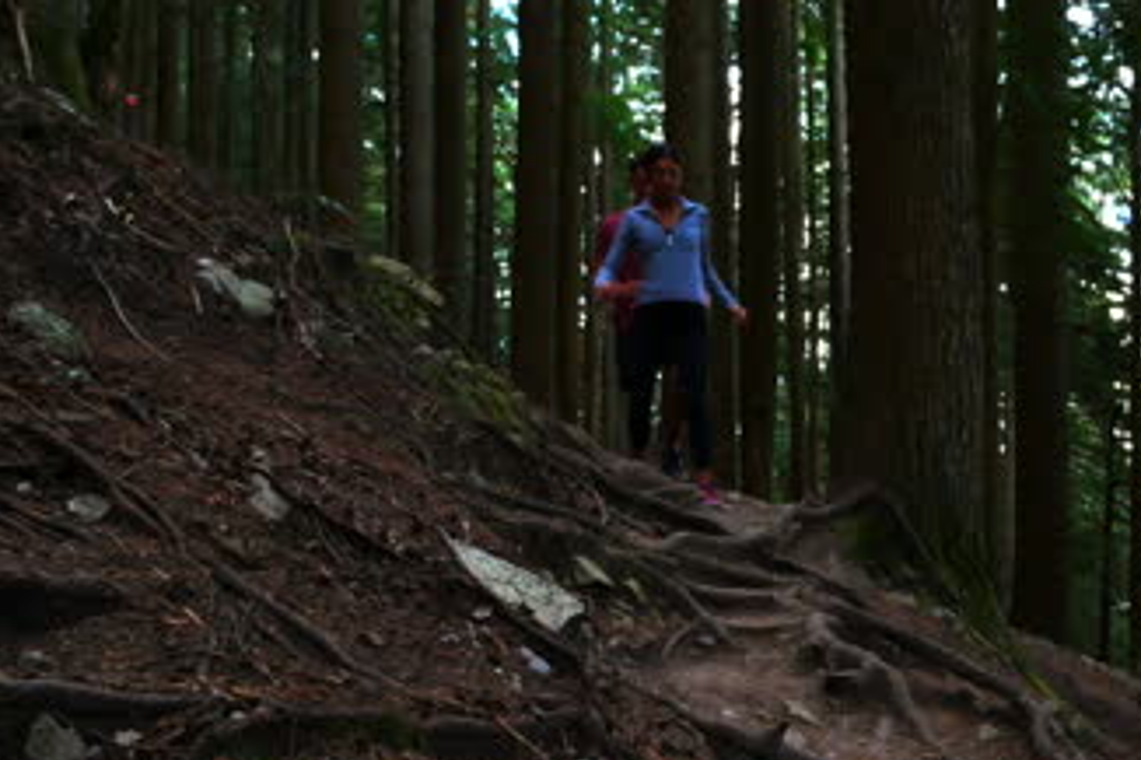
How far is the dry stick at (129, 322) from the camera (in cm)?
445.9
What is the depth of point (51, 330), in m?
4.002
